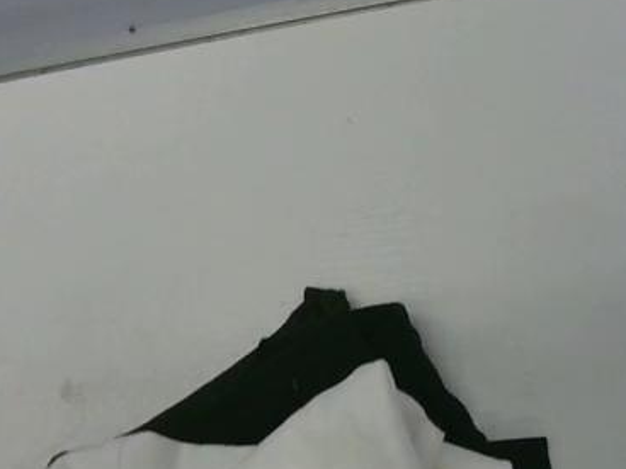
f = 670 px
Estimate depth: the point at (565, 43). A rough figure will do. 39 cm
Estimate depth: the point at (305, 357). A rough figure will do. 35 cm
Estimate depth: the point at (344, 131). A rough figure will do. 40 cm
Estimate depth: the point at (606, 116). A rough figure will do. 36 cm
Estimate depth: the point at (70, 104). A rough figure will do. 47 cm
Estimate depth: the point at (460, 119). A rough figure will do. 39 cm
